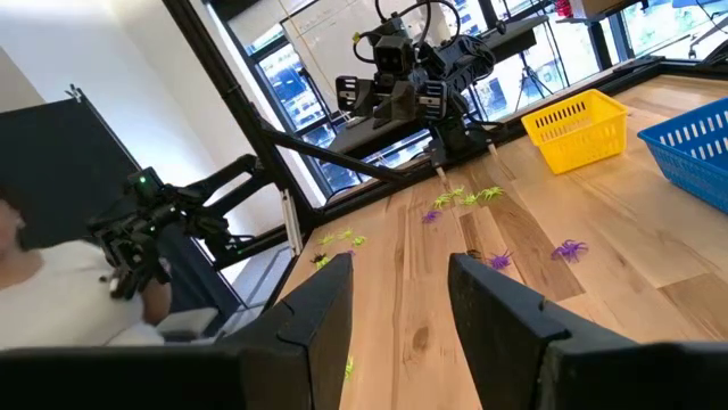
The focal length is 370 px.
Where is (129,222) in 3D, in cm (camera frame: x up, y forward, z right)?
(-3.0, 64.8, -42.7)

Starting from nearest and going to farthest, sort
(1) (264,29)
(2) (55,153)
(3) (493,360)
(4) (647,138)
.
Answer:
(3) (493,360), (4) (647,138), (2) (55,153), (1) (264,29)

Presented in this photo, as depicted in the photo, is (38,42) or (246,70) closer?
(38,42)

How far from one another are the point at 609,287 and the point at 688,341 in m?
0.07

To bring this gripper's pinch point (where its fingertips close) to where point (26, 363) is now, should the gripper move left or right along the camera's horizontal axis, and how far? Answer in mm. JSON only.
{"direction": "left", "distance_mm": 43}

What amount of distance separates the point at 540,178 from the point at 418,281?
0.24 metres

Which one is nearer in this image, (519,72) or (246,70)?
(519,72)

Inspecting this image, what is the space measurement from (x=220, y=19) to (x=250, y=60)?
40.7 cm

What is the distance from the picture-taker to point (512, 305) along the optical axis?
2.81 inches

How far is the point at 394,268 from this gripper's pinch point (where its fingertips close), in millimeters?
404

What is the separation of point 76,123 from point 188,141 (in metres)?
0.93

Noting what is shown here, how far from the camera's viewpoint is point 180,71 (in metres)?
2.56

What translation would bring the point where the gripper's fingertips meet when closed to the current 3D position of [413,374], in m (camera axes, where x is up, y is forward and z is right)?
(-0.132, 0.220, 0.028)

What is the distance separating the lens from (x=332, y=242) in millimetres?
707

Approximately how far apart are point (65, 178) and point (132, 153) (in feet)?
2.21

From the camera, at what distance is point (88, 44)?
2166 mm

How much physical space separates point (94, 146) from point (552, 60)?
9.485ft

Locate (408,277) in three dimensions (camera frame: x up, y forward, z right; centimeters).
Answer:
(-9.1, 47.0, 4.9)

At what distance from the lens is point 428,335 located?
1.189 ft

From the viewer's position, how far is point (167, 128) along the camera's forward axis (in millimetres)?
2496

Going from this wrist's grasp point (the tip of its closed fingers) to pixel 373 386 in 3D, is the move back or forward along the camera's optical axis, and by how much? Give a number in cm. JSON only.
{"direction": "forward", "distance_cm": 22.8}

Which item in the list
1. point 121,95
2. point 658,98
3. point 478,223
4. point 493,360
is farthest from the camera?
point 121,95

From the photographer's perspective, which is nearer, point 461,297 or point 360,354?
point 461,297

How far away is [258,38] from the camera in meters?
3.01

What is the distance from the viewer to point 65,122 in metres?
1.65

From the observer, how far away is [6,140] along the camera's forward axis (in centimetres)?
143.0

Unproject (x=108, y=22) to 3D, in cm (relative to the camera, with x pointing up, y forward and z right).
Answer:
(117.4, 234.0, -167.8)
